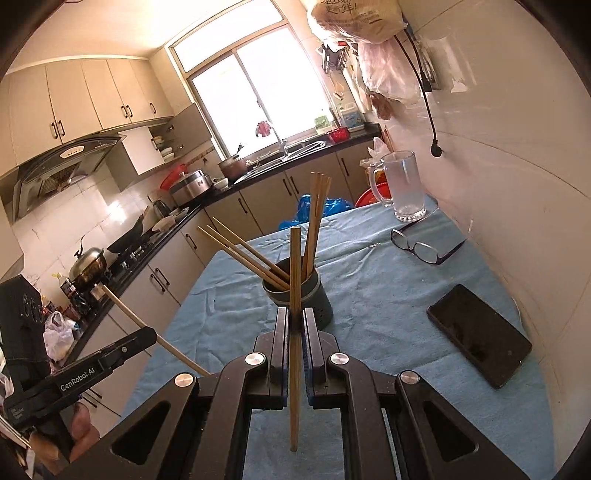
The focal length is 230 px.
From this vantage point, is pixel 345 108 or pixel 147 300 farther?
pixel 345 108

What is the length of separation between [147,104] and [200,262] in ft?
5.048

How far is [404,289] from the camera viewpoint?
33.0 cm

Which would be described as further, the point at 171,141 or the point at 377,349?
the point at 171,141

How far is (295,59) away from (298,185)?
1.247 metres

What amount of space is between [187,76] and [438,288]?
2.579 meters

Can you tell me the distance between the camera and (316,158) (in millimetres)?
1397

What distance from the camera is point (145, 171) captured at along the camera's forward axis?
144.2 centimetres

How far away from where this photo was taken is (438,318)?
0.830ft

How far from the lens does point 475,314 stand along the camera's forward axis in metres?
0.223

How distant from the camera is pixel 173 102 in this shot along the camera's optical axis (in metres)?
1.649

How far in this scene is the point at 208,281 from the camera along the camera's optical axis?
0.625 meters

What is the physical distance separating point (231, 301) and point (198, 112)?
2053 millimetres

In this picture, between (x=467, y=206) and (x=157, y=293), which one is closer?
(x=467, y=206)

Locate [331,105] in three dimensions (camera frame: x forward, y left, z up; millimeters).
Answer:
(1601, -337, 1269)

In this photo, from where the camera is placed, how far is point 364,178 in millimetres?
1414

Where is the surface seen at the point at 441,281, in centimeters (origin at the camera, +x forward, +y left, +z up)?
(30.5, -23.9, -4.2)
